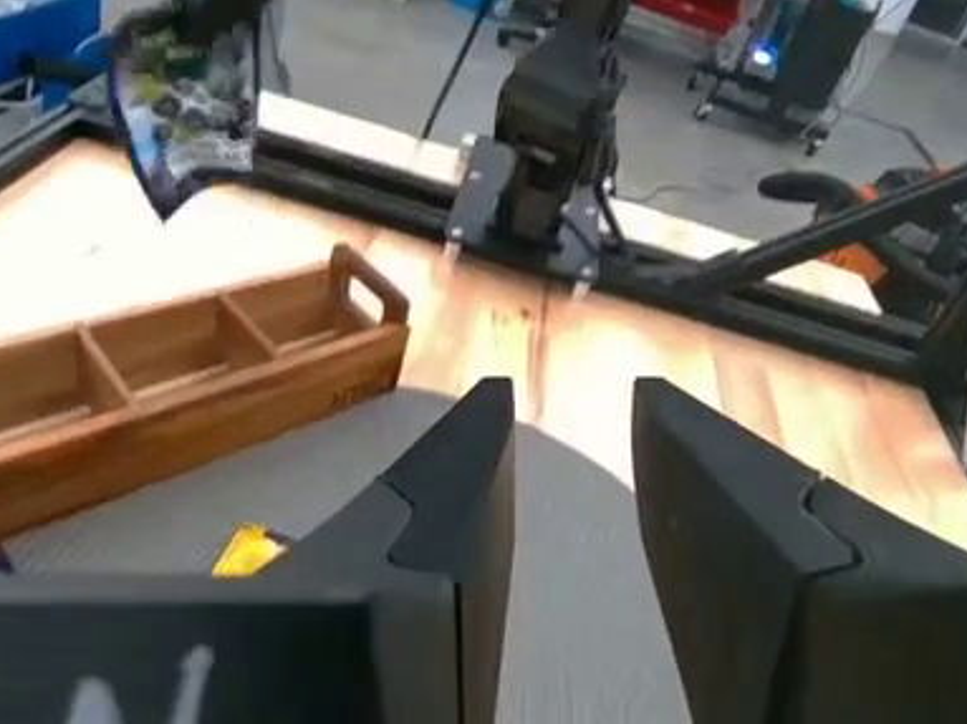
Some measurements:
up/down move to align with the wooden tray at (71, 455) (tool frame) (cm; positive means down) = 14
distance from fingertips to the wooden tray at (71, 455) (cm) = 32
